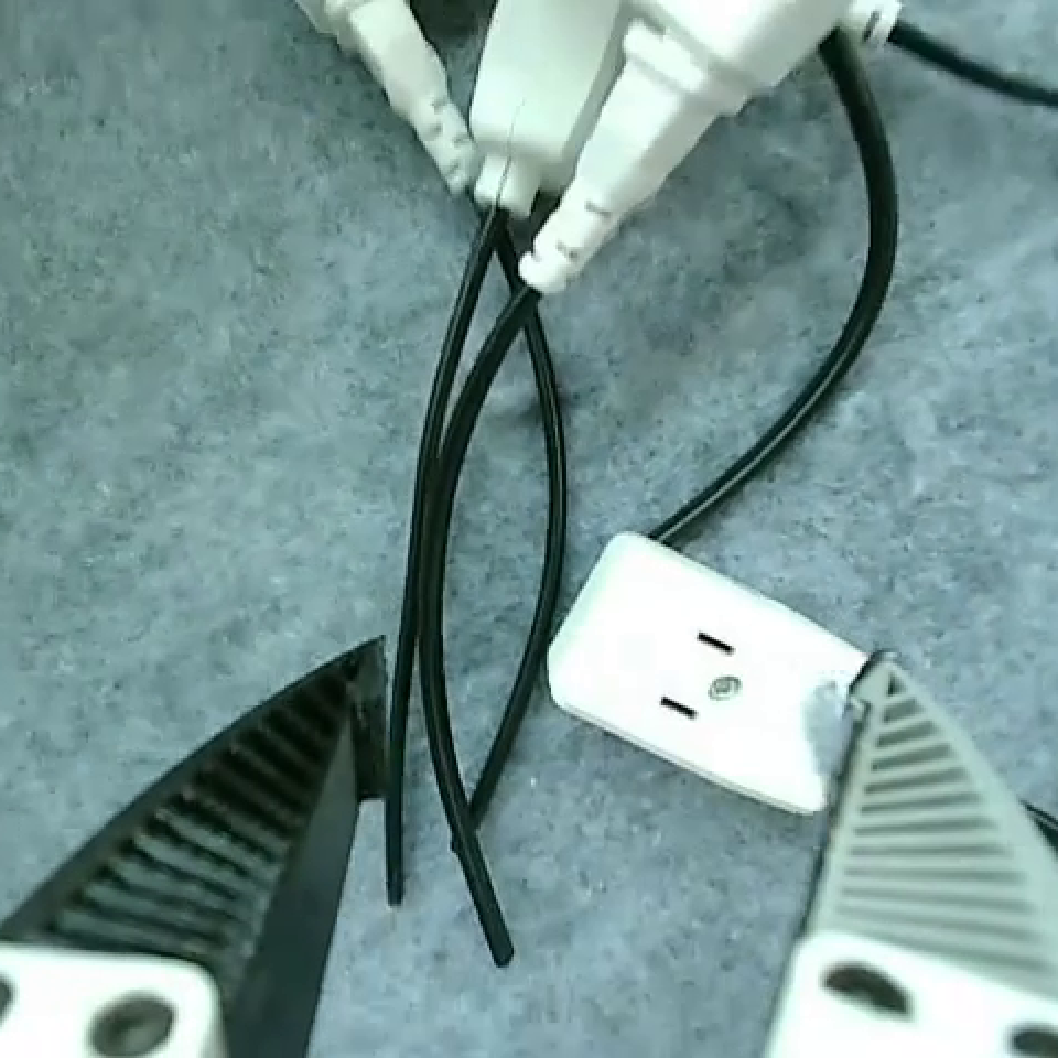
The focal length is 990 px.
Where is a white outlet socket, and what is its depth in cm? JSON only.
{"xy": [691, 671], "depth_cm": 15.4}
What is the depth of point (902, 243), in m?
0.166
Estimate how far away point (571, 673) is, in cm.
15.8
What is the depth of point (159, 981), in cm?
7.3
